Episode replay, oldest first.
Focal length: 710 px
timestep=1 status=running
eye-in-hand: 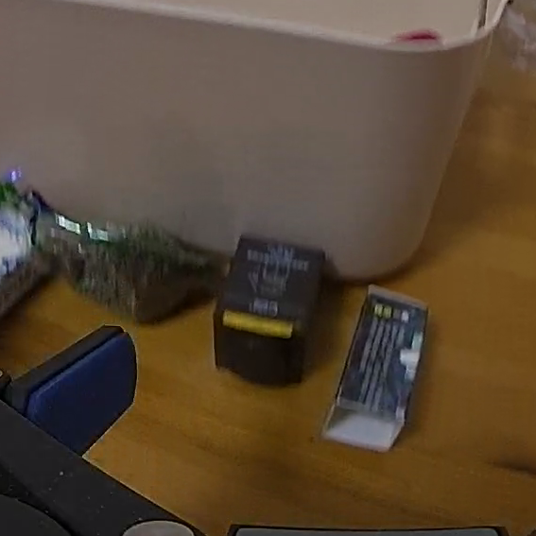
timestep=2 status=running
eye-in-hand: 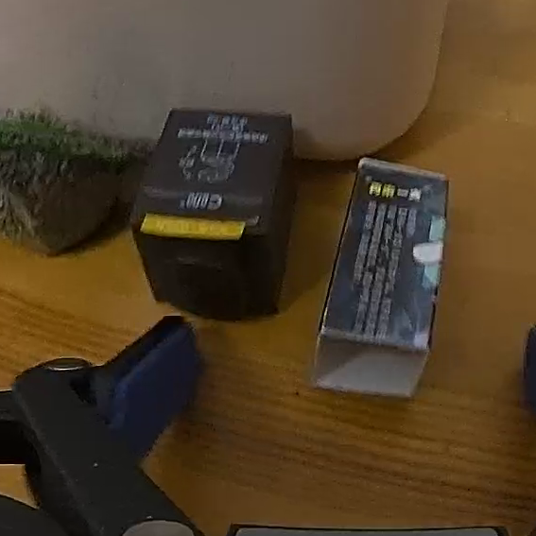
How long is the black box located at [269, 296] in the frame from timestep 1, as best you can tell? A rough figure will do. Approximately 5 cm.
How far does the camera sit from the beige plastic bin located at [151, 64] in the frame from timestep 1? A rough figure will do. Maybe 21 cm.
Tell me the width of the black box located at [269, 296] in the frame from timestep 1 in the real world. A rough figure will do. About 3 cm.
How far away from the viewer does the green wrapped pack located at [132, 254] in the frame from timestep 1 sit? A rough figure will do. Its depth is about 23 cm.
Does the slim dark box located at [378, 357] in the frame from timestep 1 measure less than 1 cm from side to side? Nope.
